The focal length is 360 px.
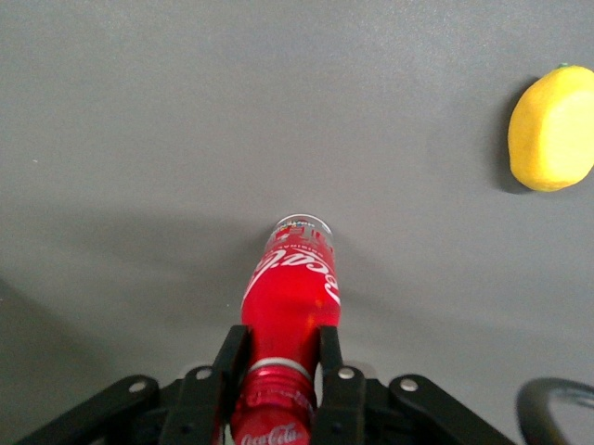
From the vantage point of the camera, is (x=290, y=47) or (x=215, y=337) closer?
(x=290, y=47)

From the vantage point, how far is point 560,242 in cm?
29.1

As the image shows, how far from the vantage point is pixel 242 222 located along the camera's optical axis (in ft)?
0.939

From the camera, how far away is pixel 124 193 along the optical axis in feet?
0.919

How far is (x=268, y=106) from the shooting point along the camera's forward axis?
26.4 centimetres

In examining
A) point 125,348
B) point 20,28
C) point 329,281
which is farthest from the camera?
point 125,348

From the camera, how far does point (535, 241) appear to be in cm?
29.1

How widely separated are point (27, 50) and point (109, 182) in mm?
105

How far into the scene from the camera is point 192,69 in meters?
0.257

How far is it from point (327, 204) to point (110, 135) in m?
0.173

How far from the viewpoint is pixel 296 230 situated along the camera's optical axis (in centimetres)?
24.3

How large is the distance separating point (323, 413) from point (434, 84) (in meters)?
0.247

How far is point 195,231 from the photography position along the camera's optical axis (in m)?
0.288

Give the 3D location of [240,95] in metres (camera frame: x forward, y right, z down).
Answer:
(0.262, -0.044, -0.094)

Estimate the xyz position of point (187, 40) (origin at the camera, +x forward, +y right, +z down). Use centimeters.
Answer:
(25.2, -8.1, -13.0)

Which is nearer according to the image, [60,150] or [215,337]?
[60,150]

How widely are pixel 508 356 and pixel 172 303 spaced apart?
30.1 centimetres
